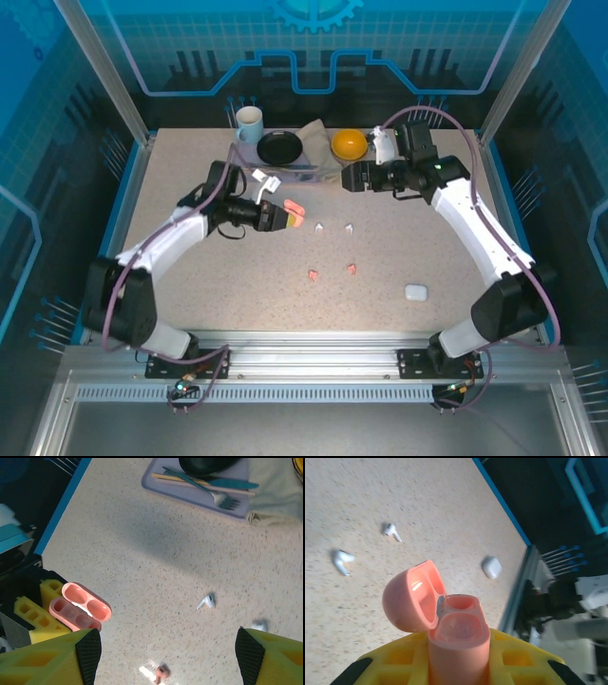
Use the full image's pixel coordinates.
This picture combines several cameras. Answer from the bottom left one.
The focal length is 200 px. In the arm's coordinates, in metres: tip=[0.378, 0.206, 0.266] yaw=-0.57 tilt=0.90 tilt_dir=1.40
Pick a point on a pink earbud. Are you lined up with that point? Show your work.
Pink earbud: pixel (162, 672)
Spot straight below the gripper: (241, 636)
Offset right in the picture ≈ -0.135 m
Offset up in the picture ≈ -0.059 m
Picture right, in the arm's axes = (cos(yaw), sin(yaw)) = (cos(-0.57), sin(-0.57)) = (0.842, -0.540)
Picture up, in the arm's axes = (-sin(yaw), cos(yaw)) = (0.540, 0.842)
Move = offset right × picture right + offset up × picture up = -0.135 × (0.842, -0.540) + (-0.059) × (0.540, 0.842) = (-0.146, 0.023) m
Target = tip + move = (0.378, 0.206) + (-0.146, 0.023) = (0.232, 0.229) m
Distance to move = √((-0.146)² + 0.023²) = 0.148 m
Lined up (within 0.02 m)? 0.148 ≥ 0.02, so no
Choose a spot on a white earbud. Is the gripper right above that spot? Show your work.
White earbud: pixel (207, 601)
Spot straight below the gripper: (241, 636)
Offset right in the picture ≈ -0.046 m
Offset up in the picture ≈ 0.056 m
Picture right, in the arm's axes = (cos(yaw), sin(yaw)) = (cos(-0.57), sin(-0.57)) = (0.842, -0.540)
Picture up, in the arm's axes = (-sin(yaw), cos(yaw)) = (0.540, 0.842)
Move = offset right × picture right + offset up × picture up = -0.046 × (0.842, -0.540) + 0.056 × (0.540, 0.842) = (-0.008, 0.072) m
Target = tip + move = (0.378, 0.206) + (-0.008, 0.072) = (0.370, 0.278) m
Distance to move = √((-0.008)² + 0.072²) = 0.072 m
Lined up (within 0.02 m)? 0.072 ≥ 0.02, so no
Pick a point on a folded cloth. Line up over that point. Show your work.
Folded cloth: pixel (272, 488)
Spot straight below the gripper: (241, 636)
Offset right in the picture ≈ 0.081 m
Offset up in the picture ≈ 0.223 m
Picture right, in the arm's axes = (cos(yaw), sin(yaw)) = (cos(-0.57), sin(-0.57)) = (0.842, -0.540)
Picture up, in the arm's axes = (-sin(yaw), cos(yaw)) = (0.540, 0.842)
Move = offset right × picture right + offset up × picture up = 0.081 × (0.842, -0.540) + 0.223 × (0.540, 0.842) = (0.189, 0.144) m
Target = tip + move = (0.378, 0.206) + (0.189, 0.144) = (0.567, 0.350) m
Distance to move = √(0.189² + 0.144²) = 0.238 m
Lined up to begin with (within 0.02 m)? 0.238 ≥ 0.02, so no
